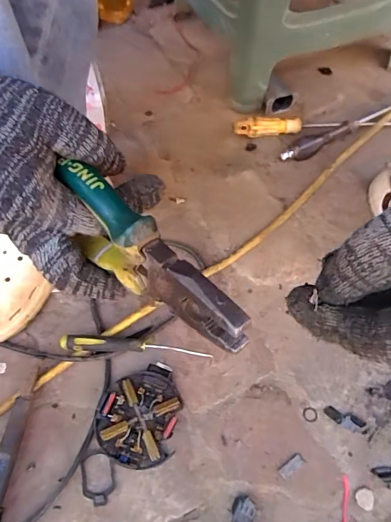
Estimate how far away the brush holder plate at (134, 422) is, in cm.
41.8
